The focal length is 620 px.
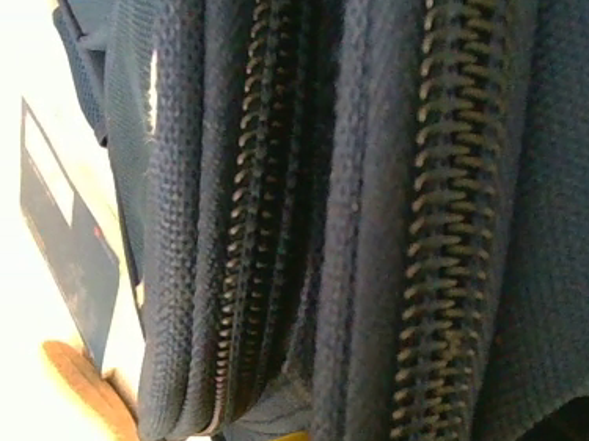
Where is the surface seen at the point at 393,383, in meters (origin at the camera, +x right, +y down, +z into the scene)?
(0.010, 0.017, 0.062)

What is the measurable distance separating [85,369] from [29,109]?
21.2 centimetres

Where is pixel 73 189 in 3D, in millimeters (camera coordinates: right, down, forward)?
(-157, -22, 453)

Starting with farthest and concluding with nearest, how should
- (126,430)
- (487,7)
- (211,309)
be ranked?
(126,430) > (211,309) > (487,7)

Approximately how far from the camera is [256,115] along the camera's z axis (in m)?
0.071

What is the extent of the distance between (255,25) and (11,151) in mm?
590

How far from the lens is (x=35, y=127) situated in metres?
0.502

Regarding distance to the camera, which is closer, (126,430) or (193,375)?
(193,375)

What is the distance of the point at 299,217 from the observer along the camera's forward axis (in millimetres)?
75

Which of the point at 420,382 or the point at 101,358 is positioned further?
the point at 101,358

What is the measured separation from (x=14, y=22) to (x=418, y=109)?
526 mm

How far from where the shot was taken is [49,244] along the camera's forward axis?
50.8cm

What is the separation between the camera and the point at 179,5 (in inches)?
2.76

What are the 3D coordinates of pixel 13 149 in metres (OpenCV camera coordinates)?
(-0.259, -0.065, 0.592)

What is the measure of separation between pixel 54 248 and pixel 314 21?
47.1 centimetres

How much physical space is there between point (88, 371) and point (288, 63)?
1.500ft

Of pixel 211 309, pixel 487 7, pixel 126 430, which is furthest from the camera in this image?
pixel 126 430

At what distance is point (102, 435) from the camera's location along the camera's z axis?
42.6 cm

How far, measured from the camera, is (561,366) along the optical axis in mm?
67

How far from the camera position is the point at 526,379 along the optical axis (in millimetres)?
68

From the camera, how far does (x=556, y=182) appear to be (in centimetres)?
6.4
